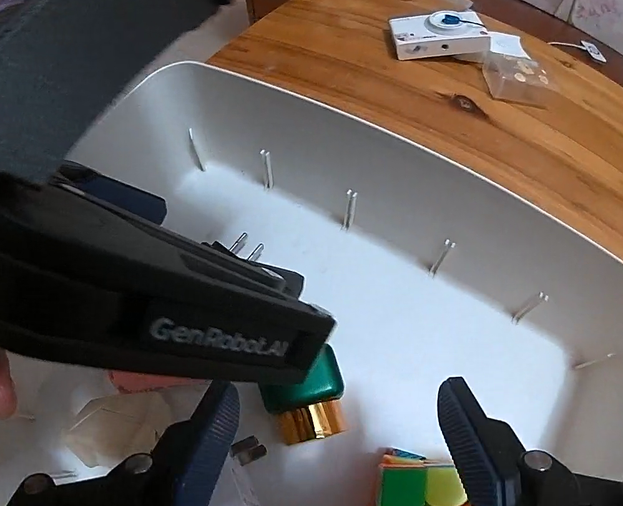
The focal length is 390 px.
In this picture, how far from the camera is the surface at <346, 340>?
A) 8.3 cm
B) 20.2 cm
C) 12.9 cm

B) 20.2 cm

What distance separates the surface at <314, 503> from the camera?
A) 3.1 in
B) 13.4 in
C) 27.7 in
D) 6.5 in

D) 6.5 in

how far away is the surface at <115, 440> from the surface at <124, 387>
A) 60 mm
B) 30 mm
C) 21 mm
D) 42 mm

D) 42 mm

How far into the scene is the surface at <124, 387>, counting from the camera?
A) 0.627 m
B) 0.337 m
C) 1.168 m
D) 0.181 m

D) 0.181 m

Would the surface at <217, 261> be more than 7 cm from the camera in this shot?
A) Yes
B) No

A) Yes

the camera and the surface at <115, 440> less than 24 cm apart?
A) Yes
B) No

A) Yes

